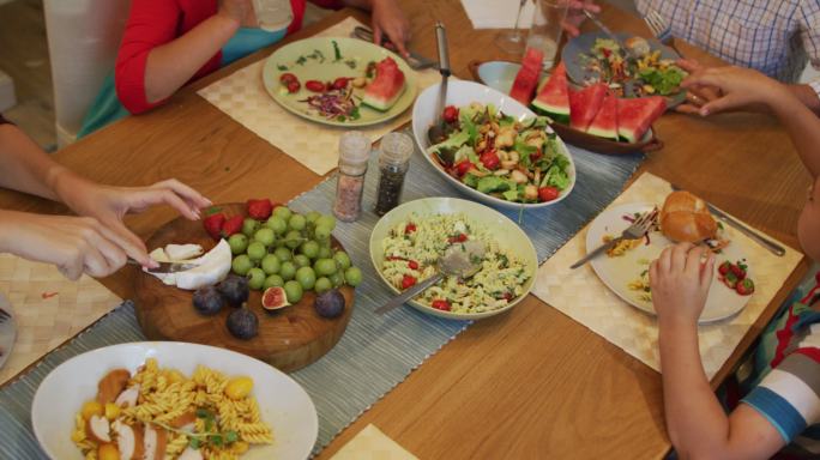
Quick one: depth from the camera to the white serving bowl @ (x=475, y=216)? About 6.4 feet
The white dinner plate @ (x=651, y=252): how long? About 0.9 feet
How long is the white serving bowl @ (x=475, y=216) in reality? About 0.9 feet
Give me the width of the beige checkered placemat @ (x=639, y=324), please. About 1.2 feet
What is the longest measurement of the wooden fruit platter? About 0.9 feet
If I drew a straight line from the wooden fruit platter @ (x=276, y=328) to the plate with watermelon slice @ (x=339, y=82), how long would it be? About 2.2 feet
